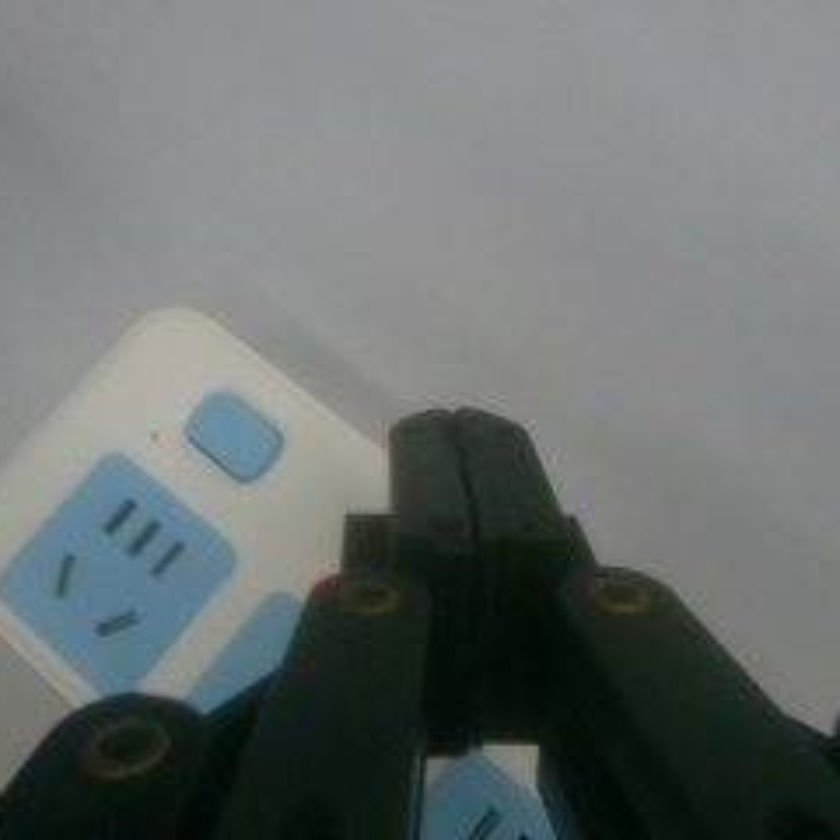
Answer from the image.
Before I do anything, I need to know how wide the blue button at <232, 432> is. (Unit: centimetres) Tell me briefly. The blue button at <232, 432> is approximately 1.7 cm in width.
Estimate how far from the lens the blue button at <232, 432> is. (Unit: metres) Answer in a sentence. Seen from the camera, the blue button at <232, 432> lies at a depth of 0.146 m.
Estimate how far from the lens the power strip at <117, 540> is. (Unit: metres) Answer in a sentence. The z-distance from the camera to the power strip at <117, 540> is 0.142 m.
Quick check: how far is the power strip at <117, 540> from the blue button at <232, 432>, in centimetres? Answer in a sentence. The direct distance between the power strip at <117, 540> and the blue button at <232, 432> works out to 2.9 cm.
